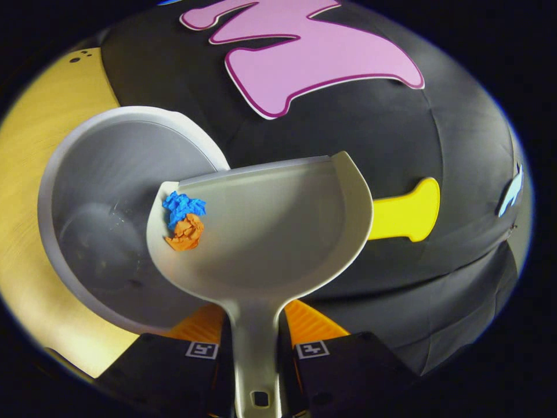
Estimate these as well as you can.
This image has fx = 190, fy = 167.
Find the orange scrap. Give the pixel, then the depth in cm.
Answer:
(185,233), 17.0 centimeters
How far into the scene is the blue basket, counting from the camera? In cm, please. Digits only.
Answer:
Not visible
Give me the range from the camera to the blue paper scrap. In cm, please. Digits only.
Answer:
17.5
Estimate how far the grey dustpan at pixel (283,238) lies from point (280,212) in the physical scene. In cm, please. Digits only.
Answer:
2.8
